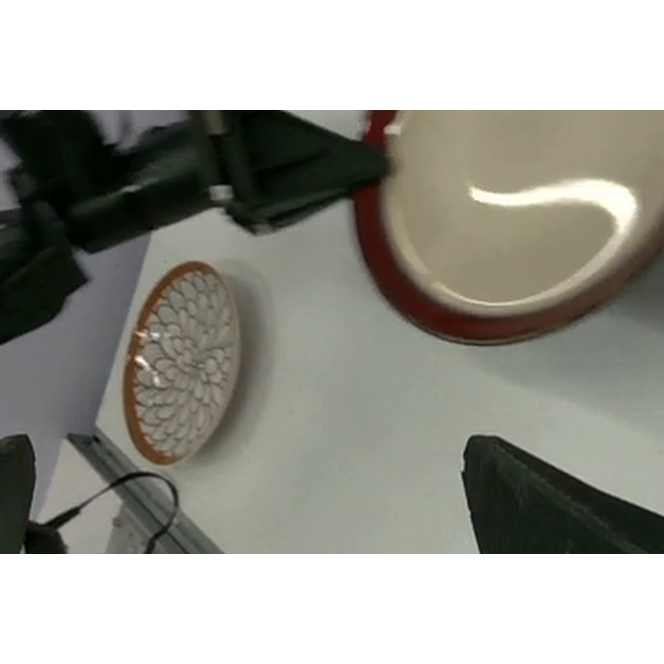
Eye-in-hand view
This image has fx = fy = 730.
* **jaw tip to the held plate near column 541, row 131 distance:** 272 millimeters.
